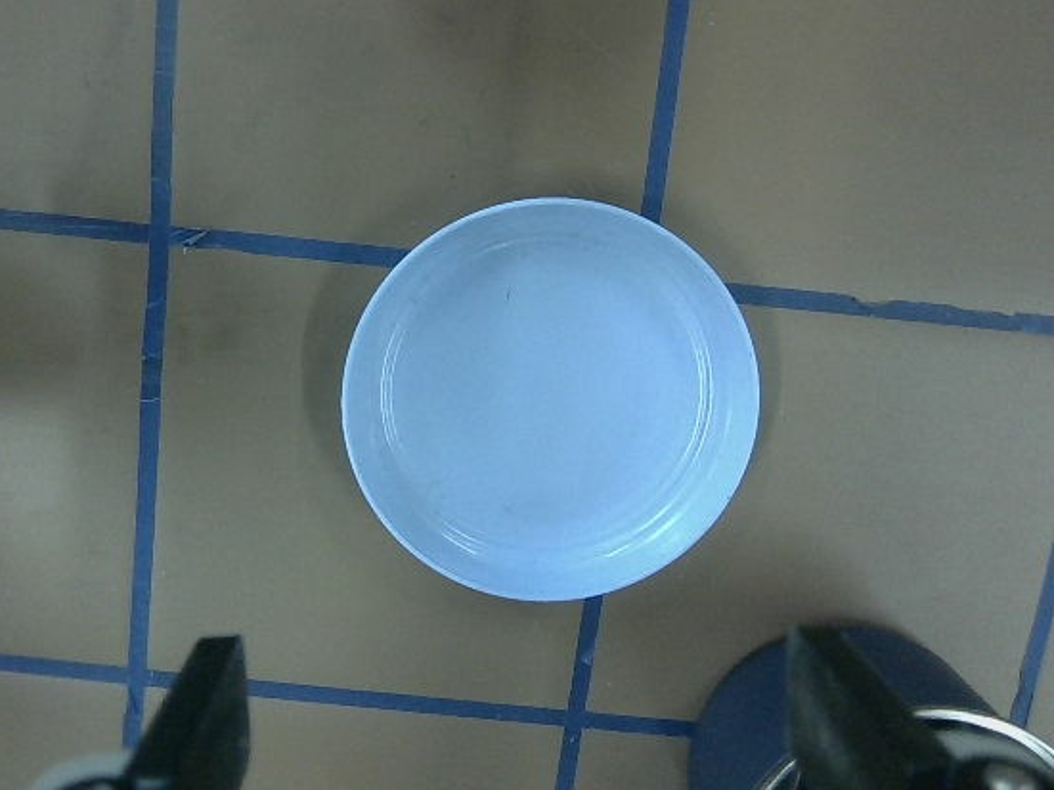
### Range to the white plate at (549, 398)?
449 millimetres

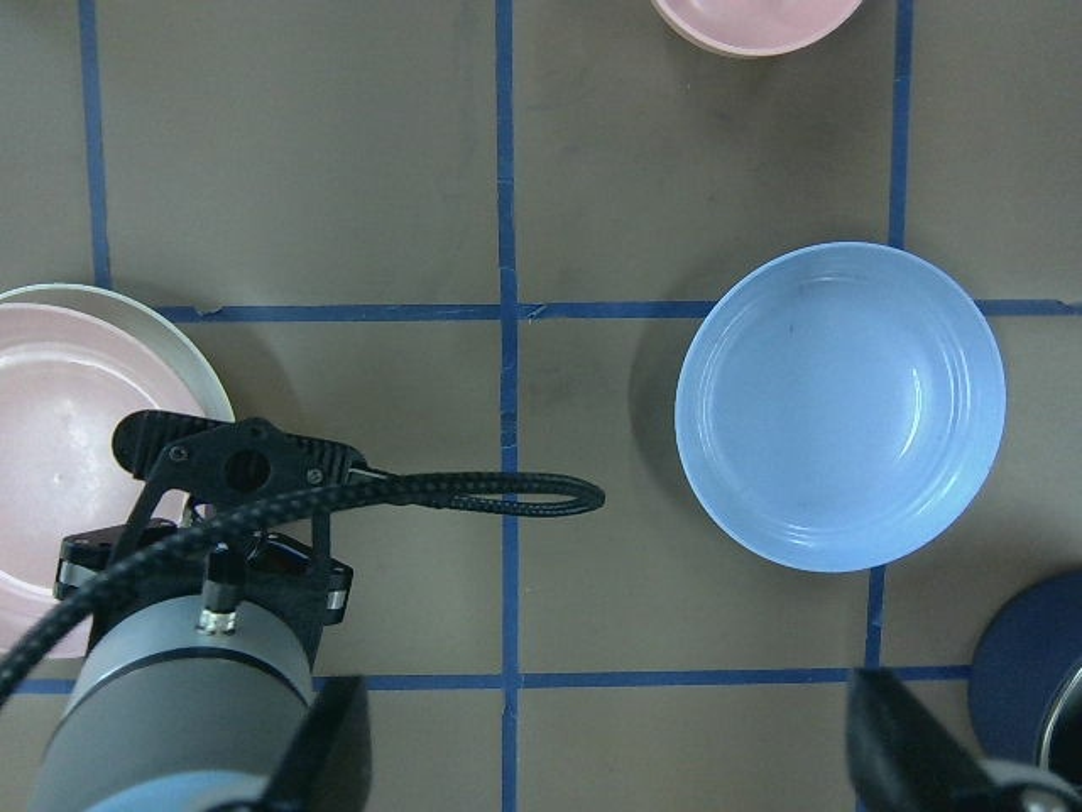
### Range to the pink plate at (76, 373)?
479 millimetres

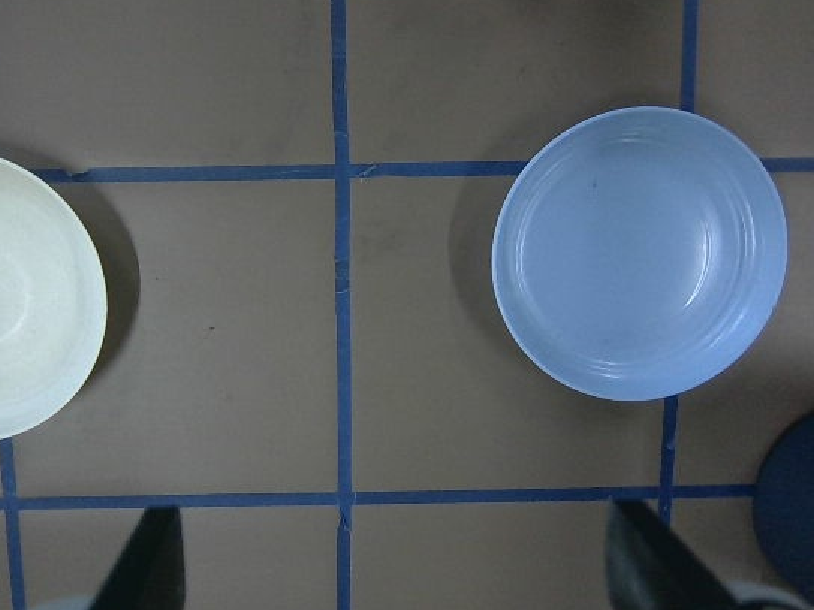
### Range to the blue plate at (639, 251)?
489 millimetres

